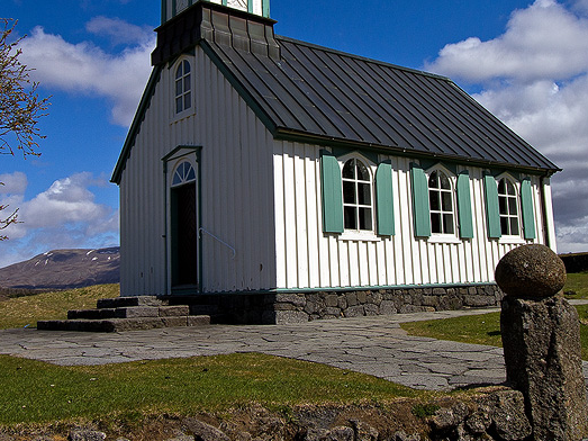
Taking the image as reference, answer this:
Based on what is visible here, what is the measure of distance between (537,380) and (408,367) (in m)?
1.83

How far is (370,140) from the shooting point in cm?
1436

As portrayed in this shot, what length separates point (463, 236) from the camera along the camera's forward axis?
16.5 meters

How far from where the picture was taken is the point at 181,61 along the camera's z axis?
51.5 feet

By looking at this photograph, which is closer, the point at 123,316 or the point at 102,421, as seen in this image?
the point at 102,421

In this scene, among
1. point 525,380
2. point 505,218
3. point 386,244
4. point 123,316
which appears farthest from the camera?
point 505,218

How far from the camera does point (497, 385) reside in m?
5.53

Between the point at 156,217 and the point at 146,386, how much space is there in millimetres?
11192

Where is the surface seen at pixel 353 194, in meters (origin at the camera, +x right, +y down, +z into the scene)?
(1.26, -0.58, 14.38)

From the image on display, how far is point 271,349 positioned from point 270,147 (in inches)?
216

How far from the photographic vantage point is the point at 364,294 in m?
14.3

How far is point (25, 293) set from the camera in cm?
2081

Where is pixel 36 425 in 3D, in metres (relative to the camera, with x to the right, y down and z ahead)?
(-1.48, 1.17, 3.99)

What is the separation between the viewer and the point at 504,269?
5.45 metres

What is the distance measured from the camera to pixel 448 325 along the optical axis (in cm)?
1145

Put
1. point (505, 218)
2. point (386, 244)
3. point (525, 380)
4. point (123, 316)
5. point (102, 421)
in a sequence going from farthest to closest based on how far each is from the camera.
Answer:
point (505, 218)
point (386, 244)
point (123, 316)
point (525, 380)
point (102, 421)

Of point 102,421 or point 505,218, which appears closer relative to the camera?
point 102,421

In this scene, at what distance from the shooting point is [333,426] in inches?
176

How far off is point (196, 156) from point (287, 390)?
1031 cm

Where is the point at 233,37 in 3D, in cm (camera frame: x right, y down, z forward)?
(-142, -429, 1558)

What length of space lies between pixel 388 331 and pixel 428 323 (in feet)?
4.78

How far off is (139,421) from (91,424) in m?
0.28
